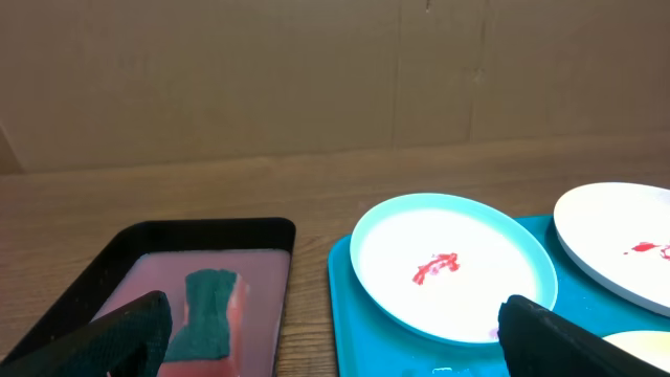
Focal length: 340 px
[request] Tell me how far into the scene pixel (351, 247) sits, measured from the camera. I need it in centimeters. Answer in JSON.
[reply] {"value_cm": 32.3}
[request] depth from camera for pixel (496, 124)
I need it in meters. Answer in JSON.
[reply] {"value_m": 0.623}
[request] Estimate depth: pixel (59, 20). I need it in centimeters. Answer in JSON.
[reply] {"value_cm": 47.4}
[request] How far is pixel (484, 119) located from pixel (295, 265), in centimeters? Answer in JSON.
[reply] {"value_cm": 45.6}
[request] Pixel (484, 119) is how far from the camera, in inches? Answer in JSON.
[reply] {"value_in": 24.3}
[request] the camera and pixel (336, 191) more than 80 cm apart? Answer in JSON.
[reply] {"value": false}
